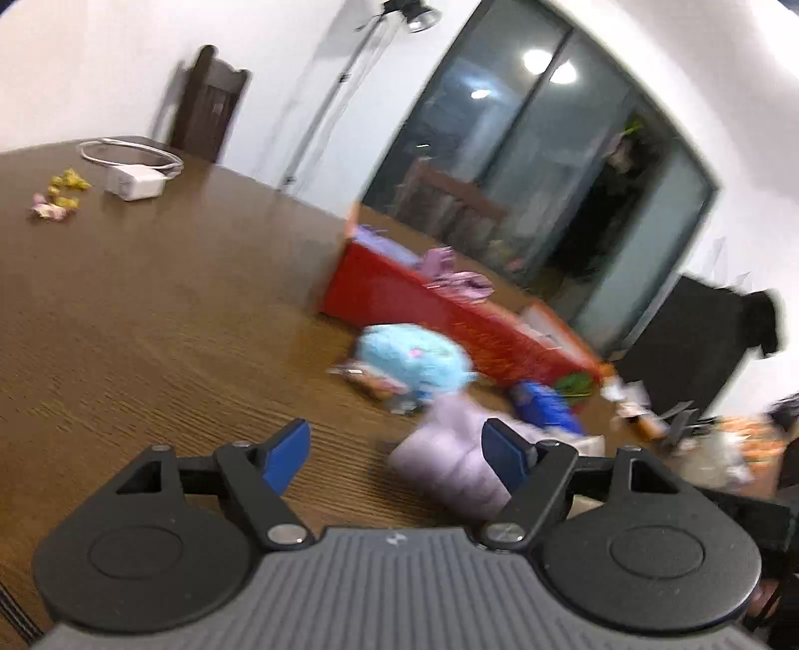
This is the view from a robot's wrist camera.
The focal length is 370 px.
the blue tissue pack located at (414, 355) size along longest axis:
8.5 cm
